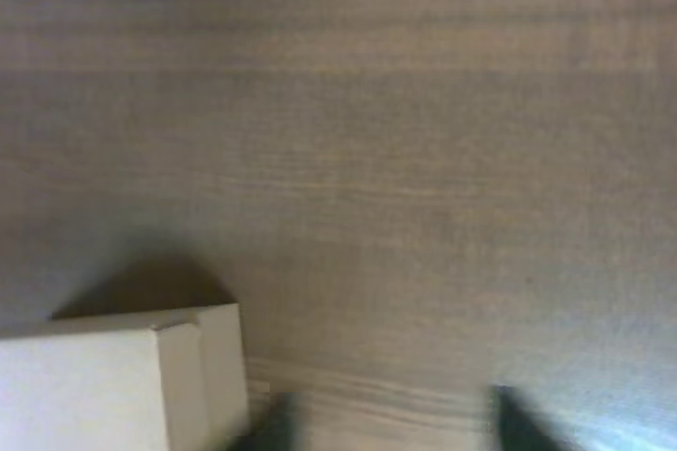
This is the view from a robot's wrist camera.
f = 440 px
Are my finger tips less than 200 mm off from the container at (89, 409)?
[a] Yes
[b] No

b

